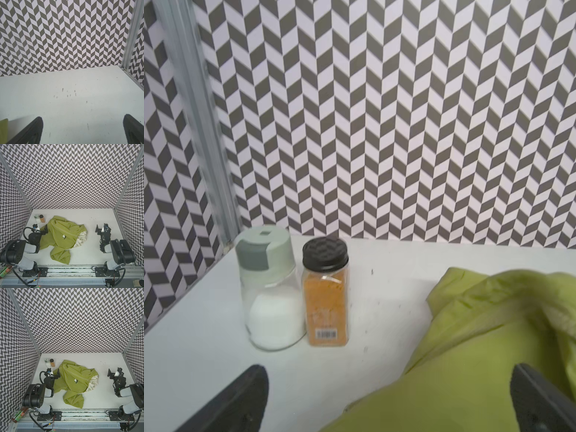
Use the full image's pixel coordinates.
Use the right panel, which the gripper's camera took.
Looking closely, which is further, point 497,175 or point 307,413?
point 497,175

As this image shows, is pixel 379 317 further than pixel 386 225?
No

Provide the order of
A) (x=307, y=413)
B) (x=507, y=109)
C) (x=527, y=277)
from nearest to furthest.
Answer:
(x=527, y=277)
(x=307, y=413)
(x=507, y=109)

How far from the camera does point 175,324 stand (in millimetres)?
314

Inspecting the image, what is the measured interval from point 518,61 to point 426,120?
15.4cm

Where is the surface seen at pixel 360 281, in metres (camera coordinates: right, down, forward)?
(0.003, 0.096, 0.376)

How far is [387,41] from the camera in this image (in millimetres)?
388

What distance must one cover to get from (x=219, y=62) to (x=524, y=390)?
517mm

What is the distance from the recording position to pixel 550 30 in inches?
14.05

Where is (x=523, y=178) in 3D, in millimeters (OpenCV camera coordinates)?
(301, -63, 436)

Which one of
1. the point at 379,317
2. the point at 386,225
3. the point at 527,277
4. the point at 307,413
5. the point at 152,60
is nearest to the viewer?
the point at 527,277

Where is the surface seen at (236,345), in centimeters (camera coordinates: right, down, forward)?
(-13.8, 13.8, 28.4)

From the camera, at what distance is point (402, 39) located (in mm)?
384

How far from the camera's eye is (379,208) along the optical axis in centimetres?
48.7

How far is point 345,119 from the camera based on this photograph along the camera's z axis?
438 millimetres

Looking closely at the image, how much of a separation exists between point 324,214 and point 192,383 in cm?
31.4

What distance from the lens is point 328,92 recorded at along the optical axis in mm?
424

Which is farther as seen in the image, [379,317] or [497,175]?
[497,175]

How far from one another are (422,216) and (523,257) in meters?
0.199

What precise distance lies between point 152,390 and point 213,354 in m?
0.051

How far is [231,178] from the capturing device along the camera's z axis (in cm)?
49.0

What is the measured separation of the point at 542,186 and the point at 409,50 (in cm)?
32.1

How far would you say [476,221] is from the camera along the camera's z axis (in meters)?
0.473
